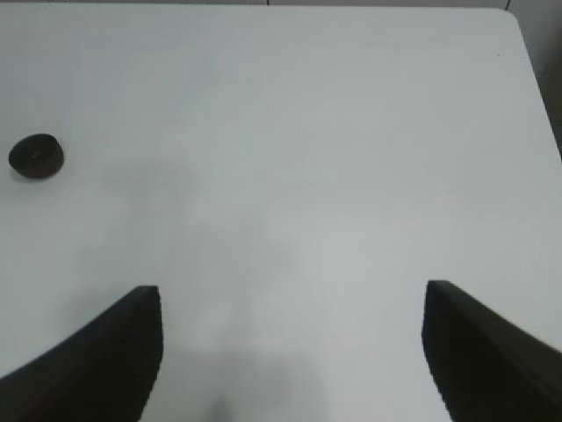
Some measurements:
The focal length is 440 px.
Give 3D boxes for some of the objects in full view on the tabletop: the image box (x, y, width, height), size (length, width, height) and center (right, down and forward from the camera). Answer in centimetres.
- black round object: [9, 134, 55, 44]; [4.7, 4.6, 2.3]; [-24.6, -5.4, 45.3] cm

